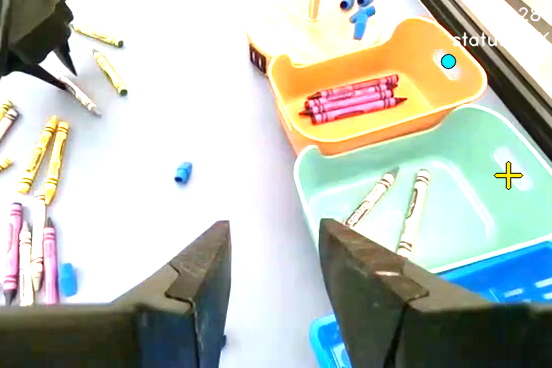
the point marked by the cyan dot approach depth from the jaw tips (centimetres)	20.3
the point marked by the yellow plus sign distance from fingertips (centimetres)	21.9
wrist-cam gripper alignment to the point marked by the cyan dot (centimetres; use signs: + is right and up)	16.4, 5.3
